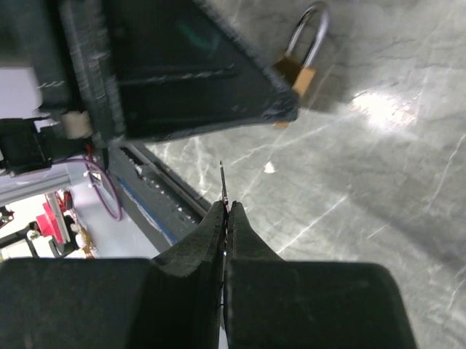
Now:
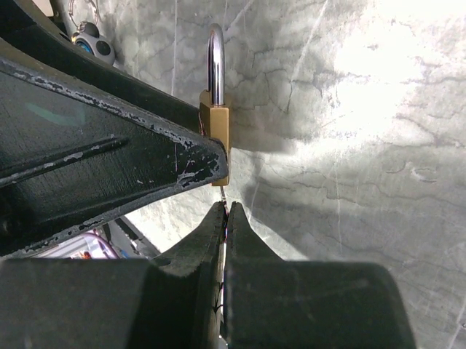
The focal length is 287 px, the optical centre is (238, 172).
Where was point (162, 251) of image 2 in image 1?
[175, 170]
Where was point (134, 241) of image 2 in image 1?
[139, 166]
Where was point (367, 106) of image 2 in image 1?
out of view
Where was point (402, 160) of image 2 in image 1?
out of view
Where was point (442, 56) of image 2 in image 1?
out of view
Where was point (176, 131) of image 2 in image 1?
moved
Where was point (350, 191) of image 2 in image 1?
[446, 55]
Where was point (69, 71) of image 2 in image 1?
out of view
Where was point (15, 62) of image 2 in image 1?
out of view
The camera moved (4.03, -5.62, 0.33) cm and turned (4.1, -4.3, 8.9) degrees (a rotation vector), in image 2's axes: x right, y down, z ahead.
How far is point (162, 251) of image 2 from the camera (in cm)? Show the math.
Match in image 1: (175, 170)
Lens distortion: small
Without the rotation = (175, 170) rotated by (-4.1, 4.3, -8.9) degrees = (199, 198)
Parallax in y = 198 − 251 = -53 px
Pixels from centre = 198 − 172 = 26 px
Depth = (focal length × move down − pixels from centre × move ahead) ÷ parallax = (287 × (-5.62) − 26 × 0.33) ÷ (-53) = (-1612.94 − 8.58) ÷ (-53) = -1621.52 ÷ (-53) = 30.6 cm
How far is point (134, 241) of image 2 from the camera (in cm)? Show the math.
Match in image 1: (139, 166)
Lens distortion: small
Without the rotation = (139, 166) rotated by (-4.1, 4.3, -8.9) degrees = (164, 200)
Parallax in y = 200 − 241 = -41 px
Pixels from centre = 200 − 172 = 28 px
Depth = (focal length × move down − pixels from centre × move ahead) ÷ parallax = (287 × (-5.62) − 28 × 0.33) ÷ (-41) = (-1612.94 − 9.24) ÷ (-41) = -1622.18 ÷ (-41) = 39.6 cm
